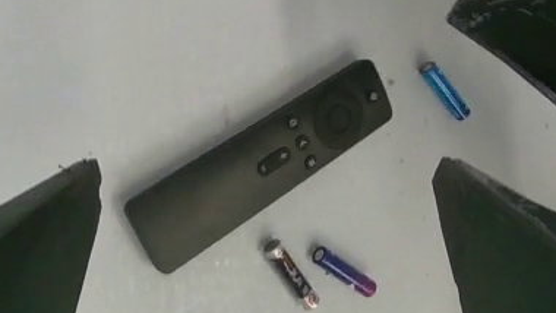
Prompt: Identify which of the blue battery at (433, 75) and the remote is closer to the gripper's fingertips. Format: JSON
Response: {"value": "remote"}

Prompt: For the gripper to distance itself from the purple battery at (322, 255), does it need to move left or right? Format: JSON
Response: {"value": "left"}

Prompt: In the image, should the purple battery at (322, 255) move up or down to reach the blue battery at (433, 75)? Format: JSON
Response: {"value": "up"}

